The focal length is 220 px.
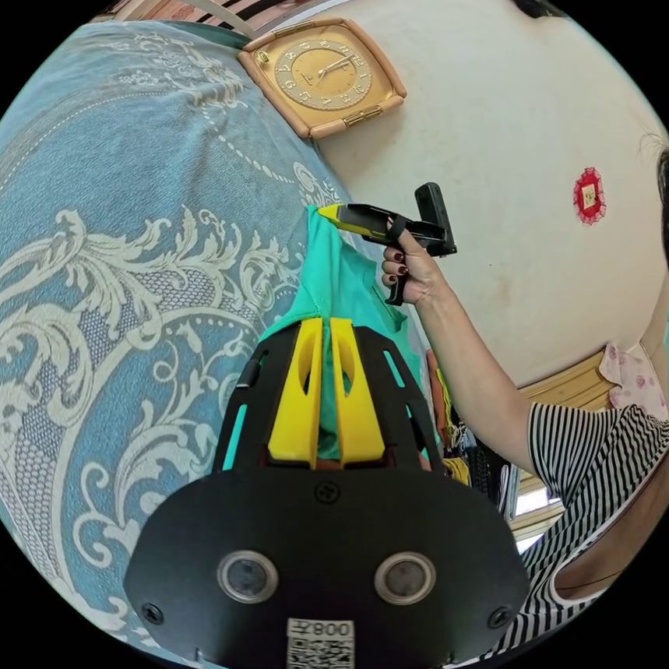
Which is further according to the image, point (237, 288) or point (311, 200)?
point (311, 200)

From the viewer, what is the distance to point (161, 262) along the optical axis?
0.420 feet

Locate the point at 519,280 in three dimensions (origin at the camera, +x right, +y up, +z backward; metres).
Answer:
(1.179, 0.325, -1.064)

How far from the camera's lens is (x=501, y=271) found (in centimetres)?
104.6

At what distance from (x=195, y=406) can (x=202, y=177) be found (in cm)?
23.6

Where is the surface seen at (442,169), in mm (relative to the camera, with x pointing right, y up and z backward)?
(491, 725, -732)

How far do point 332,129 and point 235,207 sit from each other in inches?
24.44

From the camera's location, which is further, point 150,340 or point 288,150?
point 288,150

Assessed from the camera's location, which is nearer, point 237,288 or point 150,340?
point 150,340

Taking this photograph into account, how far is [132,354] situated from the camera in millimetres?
97

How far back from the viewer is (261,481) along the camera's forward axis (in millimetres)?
49

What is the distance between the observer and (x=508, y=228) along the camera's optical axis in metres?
0.86

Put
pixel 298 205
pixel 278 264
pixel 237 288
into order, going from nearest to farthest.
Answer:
pixel 237 288 → pixel 278 264 → pixel 298 205

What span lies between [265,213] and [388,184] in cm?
82.0

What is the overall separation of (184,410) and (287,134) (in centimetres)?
71.8

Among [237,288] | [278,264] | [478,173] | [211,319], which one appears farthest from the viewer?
[478,173]

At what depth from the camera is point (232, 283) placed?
19.2 cm

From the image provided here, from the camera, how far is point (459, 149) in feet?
2.12

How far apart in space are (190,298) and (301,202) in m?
0.35

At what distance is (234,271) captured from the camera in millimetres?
197

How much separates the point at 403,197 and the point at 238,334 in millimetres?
1006

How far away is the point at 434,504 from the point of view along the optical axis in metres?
0.04

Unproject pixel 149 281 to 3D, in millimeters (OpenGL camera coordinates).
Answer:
(-131, 37, -118)
